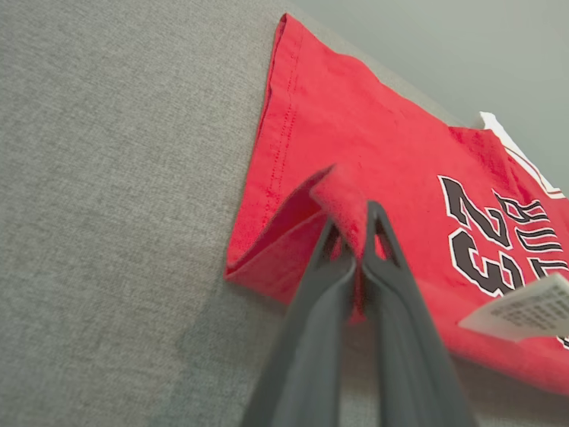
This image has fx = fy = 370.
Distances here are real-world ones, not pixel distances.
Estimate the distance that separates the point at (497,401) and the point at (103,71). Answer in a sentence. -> The estimated distance from the point at (103,71) to the point at (497,401) is 0.253 meters.
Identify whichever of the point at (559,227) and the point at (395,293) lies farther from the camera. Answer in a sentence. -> Measured from the camera, the farther of the point at (559,227) and the point at (395,293) is the point at (559,227).
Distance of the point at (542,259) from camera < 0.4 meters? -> yes
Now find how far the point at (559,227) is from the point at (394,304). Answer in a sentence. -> The straight-line distance between the point at (394,304) and the point at (559,227) is 0.342 meters.
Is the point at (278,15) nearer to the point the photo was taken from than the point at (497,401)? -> no
